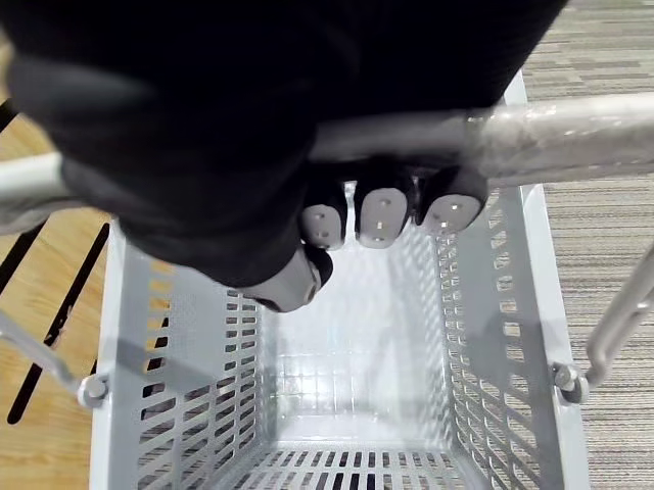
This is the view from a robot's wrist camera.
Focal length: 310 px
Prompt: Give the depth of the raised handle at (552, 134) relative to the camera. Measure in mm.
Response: The raised handle at (552, 134) sits about 65 mm away.

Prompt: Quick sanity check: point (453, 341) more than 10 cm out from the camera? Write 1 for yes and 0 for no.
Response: 1

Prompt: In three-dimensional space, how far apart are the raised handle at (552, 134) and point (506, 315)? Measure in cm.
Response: approx 15.2 cm

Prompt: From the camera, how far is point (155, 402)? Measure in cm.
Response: The camera is 20.7 cm from point (155, 402).

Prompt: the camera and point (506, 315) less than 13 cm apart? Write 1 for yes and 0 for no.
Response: 0

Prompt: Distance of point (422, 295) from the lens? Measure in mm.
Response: Around 358 mm.

